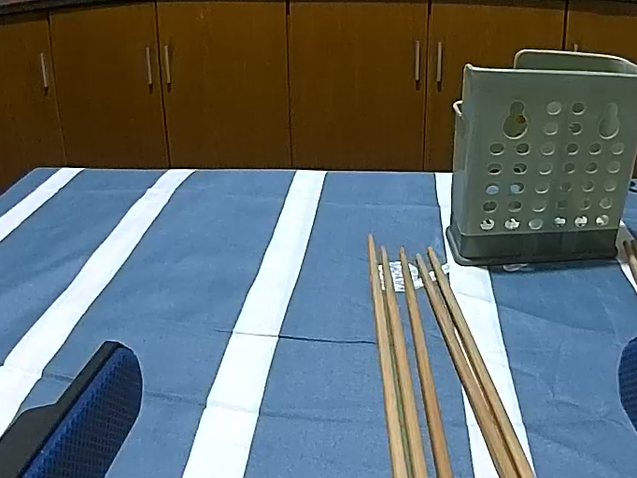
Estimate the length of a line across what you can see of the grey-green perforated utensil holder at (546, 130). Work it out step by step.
Actual span ≈ 15.9 cm
Edges: (545, 260), (556, 50)
Apparent span = √((556 - 545)² + (260 - 50)²) = 210 px
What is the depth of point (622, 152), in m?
0.390
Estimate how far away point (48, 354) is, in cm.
29.5
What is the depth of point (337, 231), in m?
0.459
